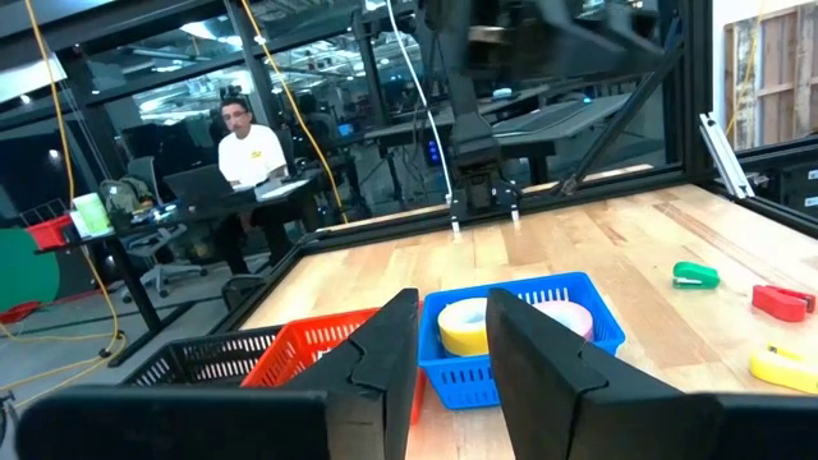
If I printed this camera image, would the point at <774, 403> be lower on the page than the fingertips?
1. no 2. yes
2
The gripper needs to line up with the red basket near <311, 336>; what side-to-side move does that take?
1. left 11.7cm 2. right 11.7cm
1
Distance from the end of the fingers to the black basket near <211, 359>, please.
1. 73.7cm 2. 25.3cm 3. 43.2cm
3
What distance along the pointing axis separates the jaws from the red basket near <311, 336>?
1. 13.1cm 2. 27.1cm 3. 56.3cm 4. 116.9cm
2
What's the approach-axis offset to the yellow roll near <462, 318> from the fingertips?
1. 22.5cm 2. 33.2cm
1
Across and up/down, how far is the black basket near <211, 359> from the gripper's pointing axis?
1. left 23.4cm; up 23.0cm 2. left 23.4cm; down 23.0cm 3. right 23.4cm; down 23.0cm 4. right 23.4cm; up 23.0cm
2
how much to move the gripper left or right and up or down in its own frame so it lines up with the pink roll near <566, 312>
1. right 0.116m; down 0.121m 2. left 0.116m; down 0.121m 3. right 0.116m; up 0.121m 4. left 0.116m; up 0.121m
1
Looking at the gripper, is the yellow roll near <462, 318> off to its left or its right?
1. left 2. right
2
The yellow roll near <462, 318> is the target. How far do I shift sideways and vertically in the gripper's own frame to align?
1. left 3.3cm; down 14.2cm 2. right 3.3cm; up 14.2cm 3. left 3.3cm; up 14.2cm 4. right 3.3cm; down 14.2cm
4
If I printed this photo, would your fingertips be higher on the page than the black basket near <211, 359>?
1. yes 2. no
1
